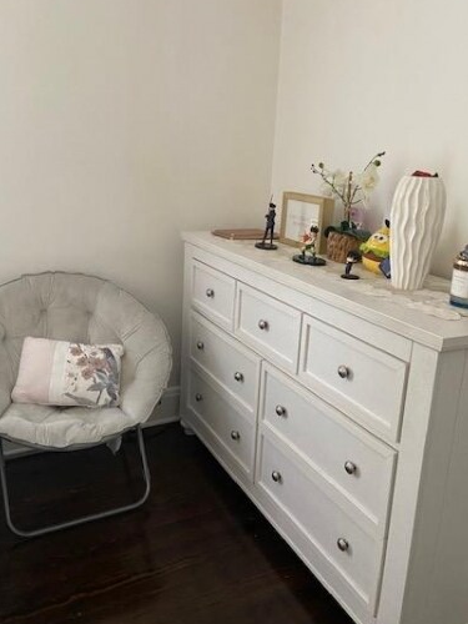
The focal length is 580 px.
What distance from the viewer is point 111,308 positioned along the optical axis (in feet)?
7.79

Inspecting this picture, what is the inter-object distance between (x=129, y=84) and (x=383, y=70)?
105 centimetres

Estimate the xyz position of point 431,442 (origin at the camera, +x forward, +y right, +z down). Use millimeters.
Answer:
(1374, 468, 309)

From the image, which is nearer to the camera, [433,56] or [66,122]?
[433,56]

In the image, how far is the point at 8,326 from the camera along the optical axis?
222cm

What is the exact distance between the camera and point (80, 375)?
2.15 meters

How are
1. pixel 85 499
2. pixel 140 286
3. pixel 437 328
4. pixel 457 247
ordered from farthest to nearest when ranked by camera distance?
pixel 140 286, pixel 85 499, pixel 457 247, pixel 437 328

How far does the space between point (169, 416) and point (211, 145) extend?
1332 mm

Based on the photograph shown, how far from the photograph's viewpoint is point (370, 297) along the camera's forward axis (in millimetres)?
1603

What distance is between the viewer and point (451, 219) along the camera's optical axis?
6.17 feet

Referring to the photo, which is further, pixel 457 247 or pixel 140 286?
pixel 140 286

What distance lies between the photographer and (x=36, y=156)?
2.31 metres

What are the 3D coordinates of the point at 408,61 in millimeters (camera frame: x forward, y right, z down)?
(1973, 604, -866)

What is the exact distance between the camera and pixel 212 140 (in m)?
2.65

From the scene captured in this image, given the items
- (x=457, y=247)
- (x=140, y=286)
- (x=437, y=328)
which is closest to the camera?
(x=437, y=328)

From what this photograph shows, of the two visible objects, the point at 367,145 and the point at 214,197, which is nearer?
the point at 367,145

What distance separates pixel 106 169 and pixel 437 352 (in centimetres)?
168

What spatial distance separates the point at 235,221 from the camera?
2807 mm

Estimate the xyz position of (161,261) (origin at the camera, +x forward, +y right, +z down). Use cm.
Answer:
(269, -34, -24)

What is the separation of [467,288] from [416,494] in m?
0.54

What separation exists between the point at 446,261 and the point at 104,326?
52.7 inches

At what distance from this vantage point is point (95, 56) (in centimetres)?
233

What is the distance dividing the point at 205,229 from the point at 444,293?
4.42 feet
